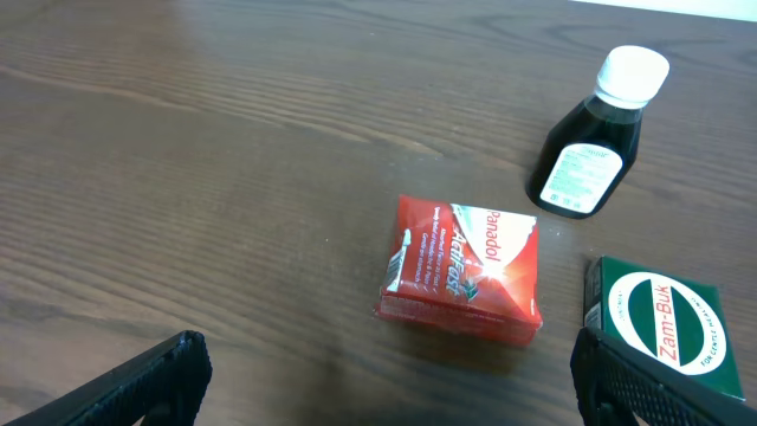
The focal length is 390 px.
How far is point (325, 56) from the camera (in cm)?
40.5
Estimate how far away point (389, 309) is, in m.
0.215
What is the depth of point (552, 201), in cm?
26.6
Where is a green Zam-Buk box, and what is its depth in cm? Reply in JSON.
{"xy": [653, 308], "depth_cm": 20.1}
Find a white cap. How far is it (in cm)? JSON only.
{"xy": [634, 70], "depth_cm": 19.6}
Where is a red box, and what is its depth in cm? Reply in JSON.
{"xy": [458, 288], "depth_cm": 20.0}
